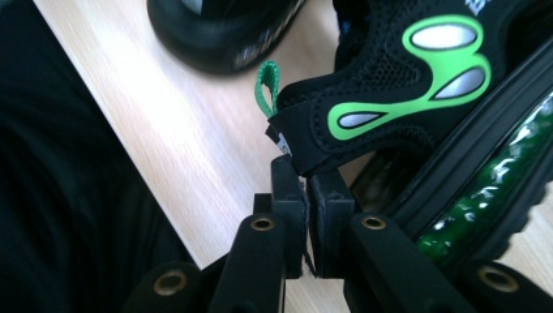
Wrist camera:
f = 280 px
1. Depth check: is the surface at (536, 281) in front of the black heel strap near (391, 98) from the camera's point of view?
no
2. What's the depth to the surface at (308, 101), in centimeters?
8.5
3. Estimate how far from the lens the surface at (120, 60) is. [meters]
0.170
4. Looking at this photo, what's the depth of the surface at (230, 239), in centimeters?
16.0
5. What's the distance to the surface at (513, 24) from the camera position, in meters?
0.072
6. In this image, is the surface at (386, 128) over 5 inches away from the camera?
no
